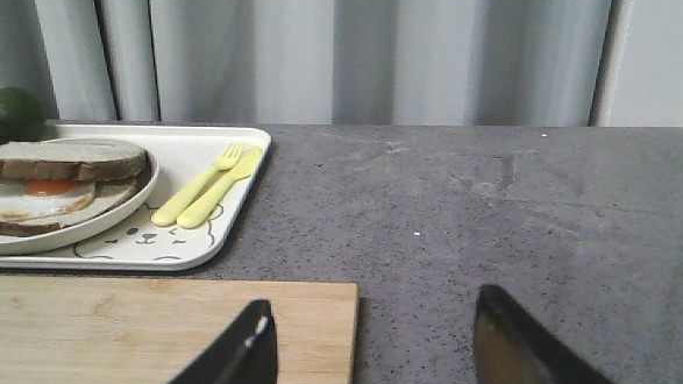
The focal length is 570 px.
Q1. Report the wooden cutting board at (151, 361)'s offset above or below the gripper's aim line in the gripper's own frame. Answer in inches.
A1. 6.1 inches down

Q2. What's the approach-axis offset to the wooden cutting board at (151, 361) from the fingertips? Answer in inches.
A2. 7.4 inches

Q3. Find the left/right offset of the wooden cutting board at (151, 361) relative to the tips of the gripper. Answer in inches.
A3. 5.3 inches to the left

